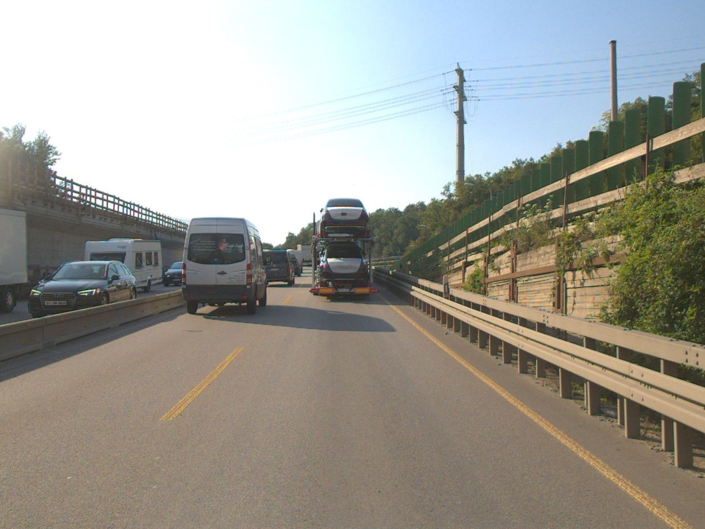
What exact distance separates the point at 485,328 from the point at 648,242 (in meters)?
4.77

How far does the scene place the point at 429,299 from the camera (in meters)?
20.8

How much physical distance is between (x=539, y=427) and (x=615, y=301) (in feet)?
7.48

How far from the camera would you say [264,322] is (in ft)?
60.2

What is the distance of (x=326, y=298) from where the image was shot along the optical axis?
95.1ft

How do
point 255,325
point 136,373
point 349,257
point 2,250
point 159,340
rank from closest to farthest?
point 136,373 < point 159,340 < point 255,325 < point 2,250 < point 349,257

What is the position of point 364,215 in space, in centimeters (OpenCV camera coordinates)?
(44, -173, 2694)

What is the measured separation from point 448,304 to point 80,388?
34.7 feet

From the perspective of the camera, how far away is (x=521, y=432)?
22.7 feet

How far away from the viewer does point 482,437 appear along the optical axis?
22.0 ft

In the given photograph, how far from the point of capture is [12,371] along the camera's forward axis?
10.1 metres

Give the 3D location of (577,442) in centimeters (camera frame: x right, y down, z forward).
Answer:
(198, 149, 648)

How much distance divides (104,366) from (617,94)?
2628 cm

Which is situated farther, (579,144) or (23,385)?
(579,144)

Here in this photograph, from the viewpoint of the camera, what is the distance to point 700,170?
805cm

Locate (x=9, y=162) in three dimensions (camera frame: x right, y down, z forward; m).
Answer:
(-15.93, -4.53, 34.09)

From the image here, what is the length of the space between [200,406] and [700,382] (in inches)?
192

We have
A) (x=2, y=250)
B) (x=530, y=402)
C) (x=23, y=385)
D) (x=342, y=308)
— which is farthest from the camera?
(x=342, y=308)

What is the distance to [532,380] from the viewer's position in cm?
985

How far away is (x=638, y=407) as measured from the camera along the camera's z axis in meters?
6.70

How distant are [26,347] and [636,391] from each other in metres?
9.37

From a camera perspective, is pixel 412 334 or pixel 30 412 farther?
pixel 412 334

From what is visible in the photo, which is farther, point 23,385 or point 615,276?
point 23,385
